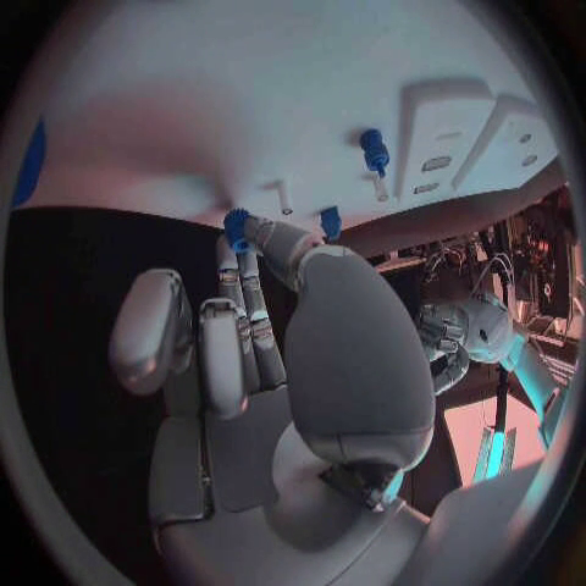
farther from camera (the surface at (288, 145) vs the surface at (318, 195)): surface at (318, 195)
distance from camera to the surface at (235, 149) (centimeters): 6.8
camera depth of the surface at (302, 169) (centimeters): 9.3
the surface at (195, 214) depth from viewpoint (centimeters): 11.1
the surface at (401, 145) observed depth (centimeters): 7.1
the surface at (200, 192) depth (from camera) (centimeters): 9.0
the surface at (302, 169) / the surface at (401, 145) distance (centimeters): 6.5
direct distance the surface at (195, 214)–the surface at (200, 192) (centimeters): 2.6
